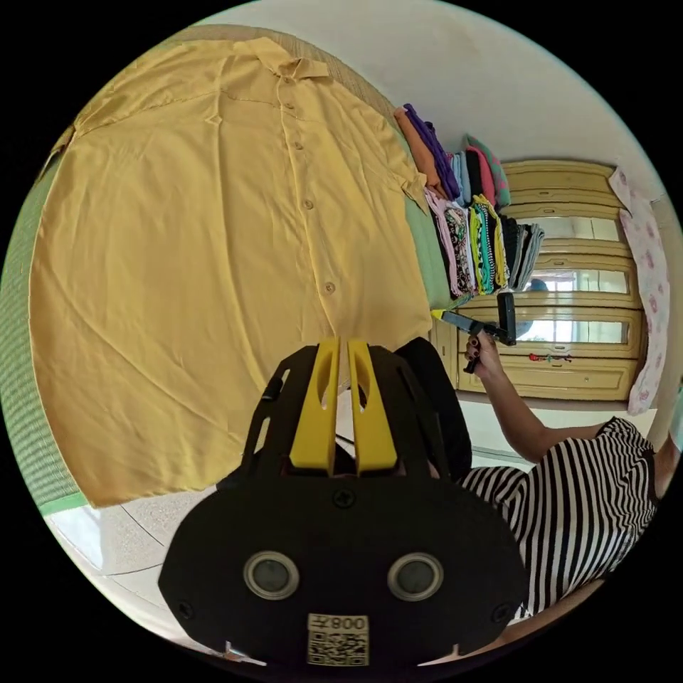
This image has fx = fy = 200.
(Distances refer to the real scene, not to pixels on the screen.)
What's the spatial distance between pixel column 486, row 270 and pixel column 294, row 267? Don't use digits.
Eighty-one centimetres
By what amount is pixel column 316, row 278 deeper than pixel column 406, row 519? Don't use digits.
Twenty-one centimetres
Find which of pixel column 423, row 231 and pixel column 294, row 267 lies farther from the camera.
Pixel column 423, row 231
